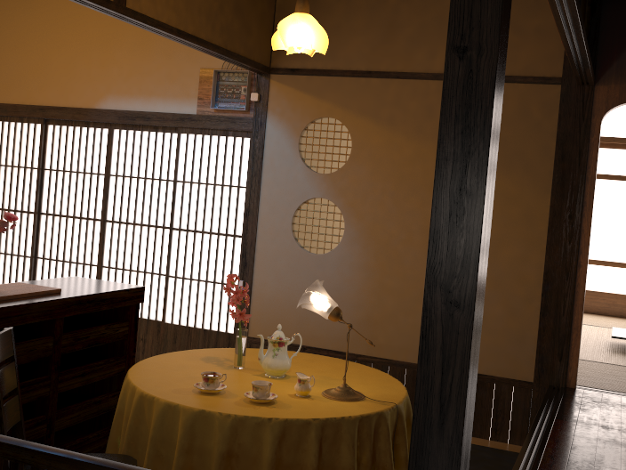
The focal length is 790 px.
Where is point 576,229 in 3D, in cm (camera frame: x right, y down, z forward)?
(174, -4, 515)

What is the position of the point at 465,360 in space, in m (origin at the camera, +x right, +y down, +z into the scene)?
(0.30, 0.25, 1.55)

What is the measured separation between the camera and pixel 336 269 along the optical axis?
228 inches

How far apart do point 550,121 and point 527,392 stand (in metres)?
1.82

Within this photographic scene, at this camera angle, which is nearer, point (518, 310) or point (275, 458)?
point (275, 458)

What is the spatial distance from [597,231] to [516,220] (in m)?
8.37

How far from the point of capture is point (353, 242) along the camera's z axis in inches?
226

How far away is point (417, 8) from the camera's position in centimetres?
552

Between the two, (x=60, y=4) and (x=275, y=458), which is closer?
(x=275, y=458)

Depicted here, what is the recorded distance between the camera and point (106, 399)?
14.2 feet

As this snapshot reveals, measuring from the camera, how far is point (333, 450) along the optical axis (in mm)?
3207

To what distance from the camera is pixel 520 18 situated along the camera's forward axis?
526cm

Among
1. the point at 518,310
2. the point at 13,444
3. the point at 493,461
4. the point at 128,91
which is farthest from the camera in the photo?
the point at 128,91

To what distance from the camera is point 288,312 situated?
5.95 meters

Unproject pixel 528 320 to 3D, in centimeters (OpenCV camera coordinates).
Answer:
(146, 58, 529)

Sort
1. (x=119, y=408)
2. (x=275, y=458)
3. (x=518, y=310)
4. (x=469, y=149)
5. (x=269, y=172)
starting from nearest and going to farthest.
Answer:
(x=469, y=149)
(x=275, y=458)
(x=119, y=408)
(x=518, y=310)
(x=269, y=172)

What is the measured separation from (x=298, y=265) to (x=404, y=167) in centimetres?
108

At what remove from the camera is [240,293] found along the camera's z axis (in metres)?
3.92

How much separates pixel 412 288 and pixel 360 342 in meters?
0.56

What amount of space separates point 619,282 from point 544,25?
869 centimetres

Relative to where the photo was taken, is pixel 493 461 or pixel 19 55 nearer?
pixel 493 461

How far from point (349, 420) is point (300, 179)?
9.55 feet

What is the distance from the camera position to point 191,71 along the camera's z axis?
6.21 meters
